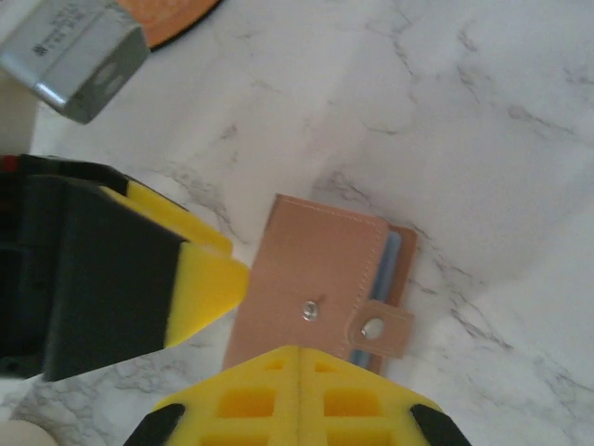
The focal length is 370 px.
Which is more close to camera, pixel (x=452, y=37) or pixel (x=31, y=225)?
Pixel (x=31, y=225) is the nearer one.
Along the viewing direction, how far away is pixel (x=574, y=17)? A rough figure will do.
Its depth is about 176 mm.
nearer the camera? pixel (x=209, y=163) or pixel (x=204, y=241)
Pixel (x=204, y=241) is the nearer one.
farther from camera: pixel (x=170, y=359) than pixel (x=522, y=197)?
Yes
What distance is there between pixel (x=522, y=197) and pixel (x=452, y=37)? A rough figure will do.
It comes to 96 mm.
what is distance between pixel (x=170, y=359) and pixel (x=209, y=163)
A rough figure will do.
Roughly 132 mm in a straight line.
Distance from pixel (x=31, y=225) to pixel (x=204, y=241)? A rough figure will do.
It comes to 90 mm.
